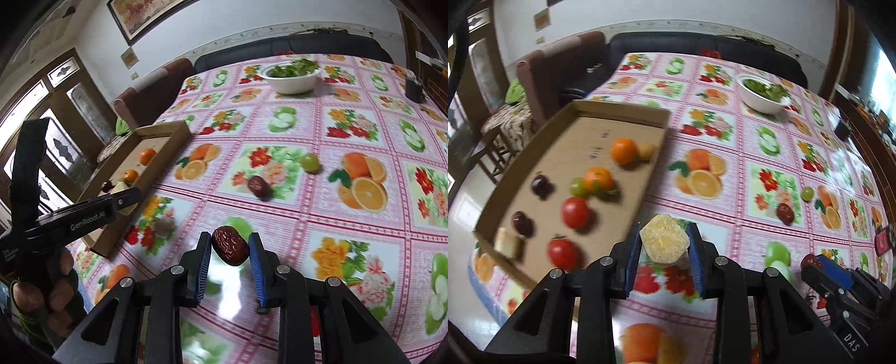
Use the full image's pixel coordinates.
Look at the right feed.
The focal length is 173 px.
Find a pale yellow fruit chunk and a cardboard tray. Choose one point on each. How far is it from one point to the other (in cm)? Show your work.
Pale yellow fruit chunk: at (664, 243), depth: about 10.2 cm
Cardboard tray: at (532, 156), depth: about 22.5 cm
Offset across the image: about 23.3 cm
Depth offset = 22.5 - 10.2 = 12.3 cm
Straight-line distance = sqrt(offset across the image^2 + depth offset^2) = sqrt(23.3^2 + 12.3^2) = 26.3 cm
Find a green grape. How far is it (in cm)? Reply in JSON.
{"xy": [578, 186], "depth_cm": 18.6}
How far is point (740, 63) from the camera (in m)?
1.05
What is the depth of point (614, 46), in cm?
116.2
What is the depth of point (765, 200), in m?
0.21
